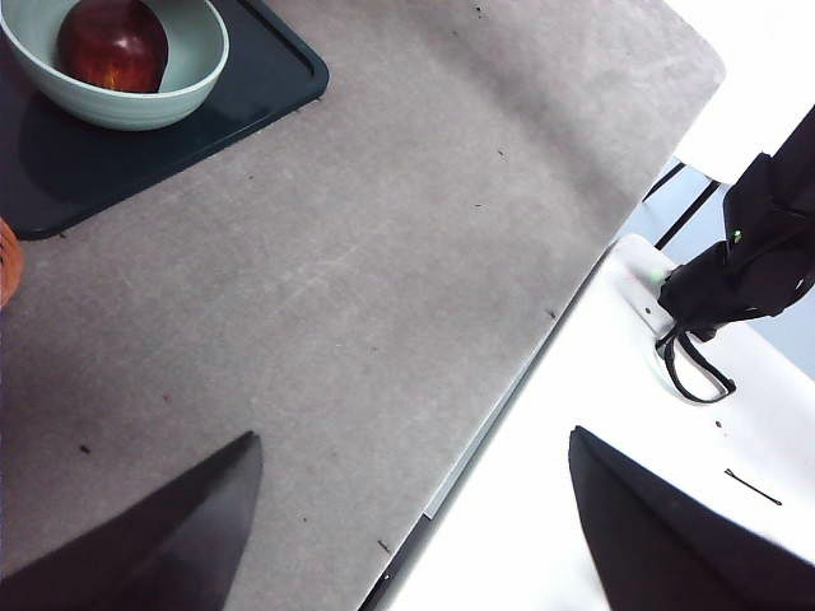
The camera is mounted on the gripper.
Question: Splitting the image down the middle, would the right piece hold more or less of the red apple than the left piece?
(A) less
(B) more
Answer: A

Question: Starting from the middle of the photo, should the arm slide left or right to avoid the red apple?
(A) left
(B) right
Answer: B

